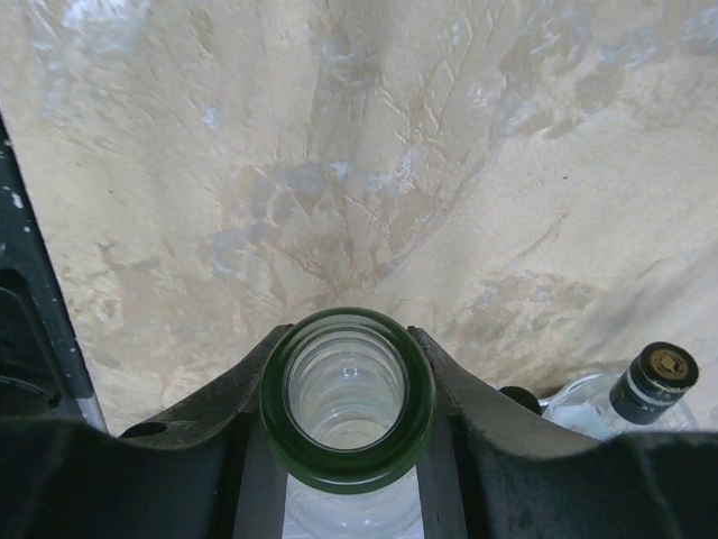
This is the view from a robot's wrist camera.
the black cap located at column 660, row 376 size along longest axis (millimetres): 54
the black cap located at column 660, row 376 z-depth (millimetres): 255
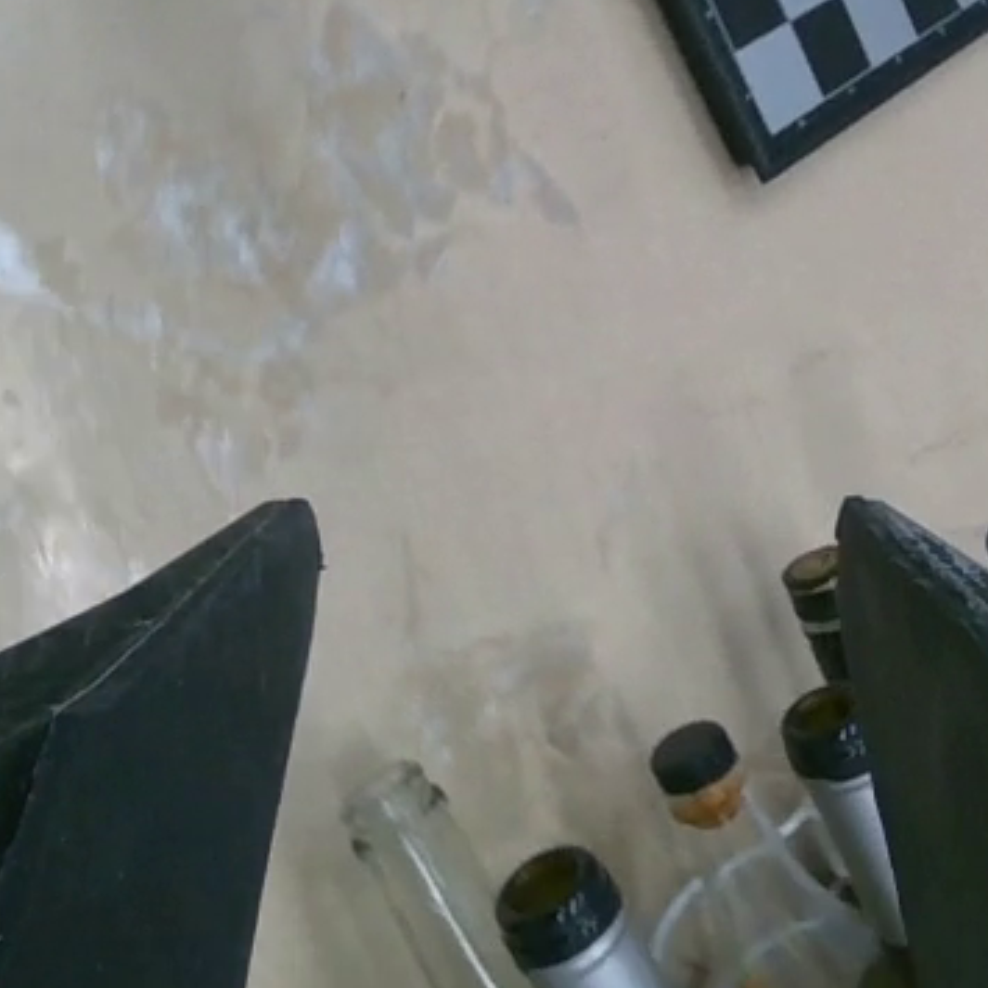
the black cap located at column 558, row 897 z-depth (millimetres): 271
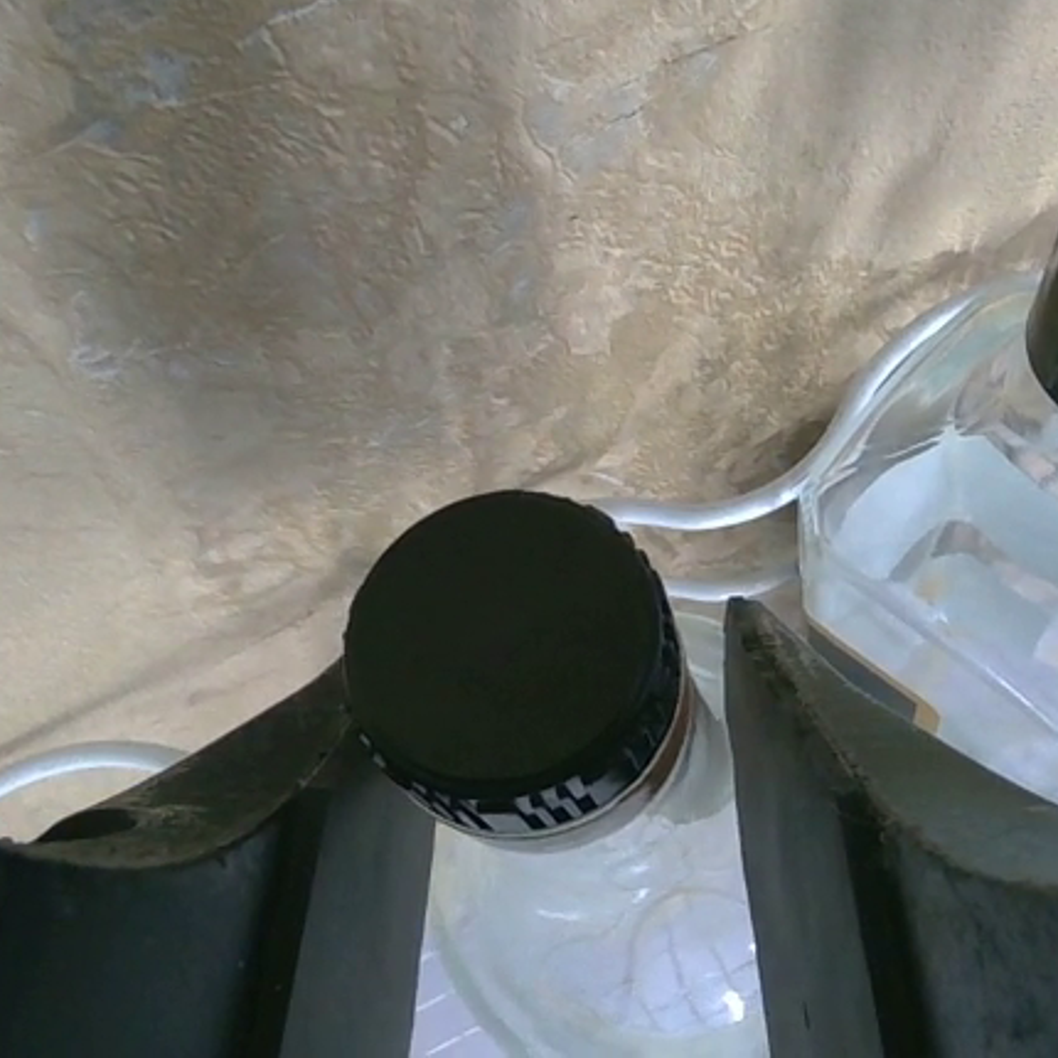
the black cap located at column 510, row 650 z-depth (millimetres): 95
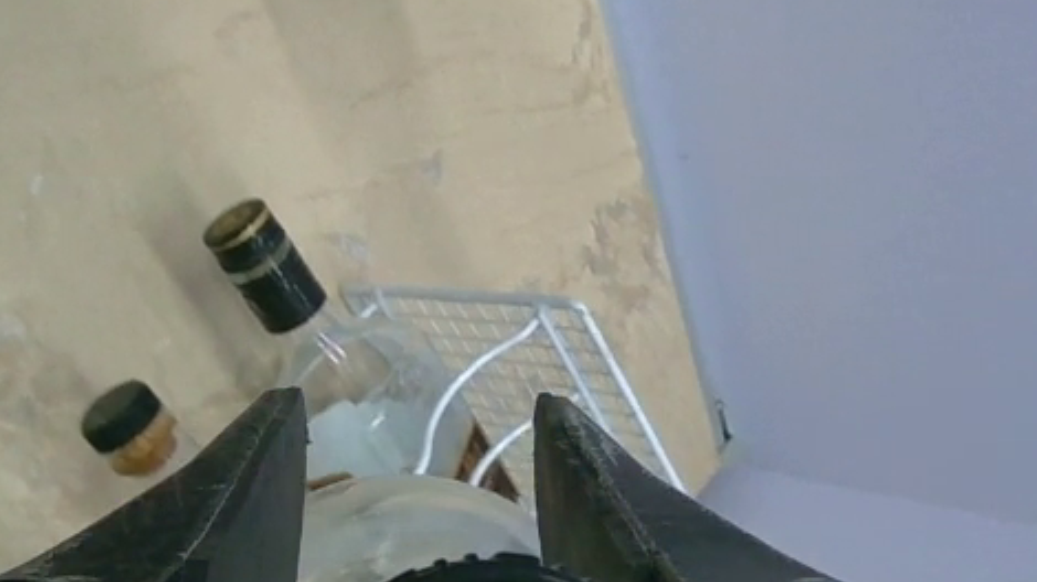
the black cap located at column 248, row 243 z-depth (millimetres): 368
